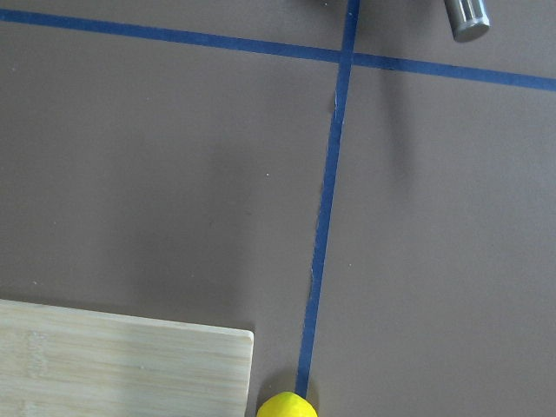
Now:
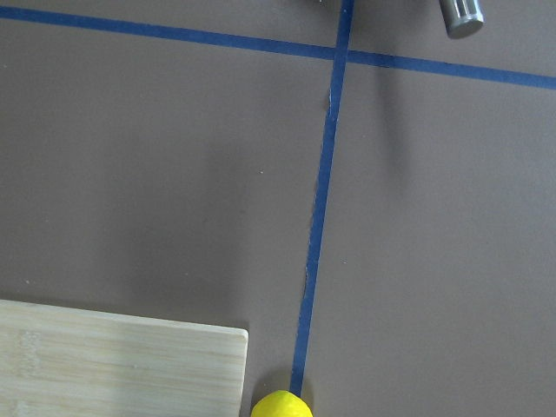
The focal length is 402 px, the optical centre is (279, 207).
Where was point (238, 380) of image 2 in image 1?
[244, 382]
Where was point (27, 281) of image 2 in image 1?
[34, 283]
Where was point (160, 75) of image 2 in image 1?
[166, 78]
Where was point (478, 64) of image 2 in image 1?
[483, 67]
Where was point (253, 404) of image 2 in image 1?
[258, 405]
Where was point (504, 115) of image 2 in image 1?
[509, 117]
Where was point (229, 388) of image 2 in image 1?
[235, 390]
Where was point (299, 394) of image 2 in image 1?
[304, 396]
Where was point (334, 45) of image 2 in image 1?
[339, 48]
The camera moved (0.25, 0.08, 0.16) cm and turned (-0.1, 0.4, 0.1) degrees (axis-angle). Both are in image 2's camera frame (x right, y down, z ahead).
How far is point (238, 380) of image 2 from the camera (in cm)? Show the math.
Same point in image 1: (244, 382)
Lens distortion: small
Corrected for the turn = (244, 382) rotated by (0.1, -0.4, -0.1) degrees = (242, 381)
Disparity in x = 242 - 238 = 4 px, too small to triangulate
Depth by eye ≈ 32.7 cm
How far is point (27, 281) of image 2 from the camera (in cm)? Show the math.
Same point in image 1: (34, 283)
Lens distortion: small
Corrected for the turn = (34, 283) rotated by (0.1, -0.4, -0.1) degrees = (30, 283)
Disparity in x = 30 - 27 = 3 px, too small to triangulate
Depth by eye ≈ 33.5 cm
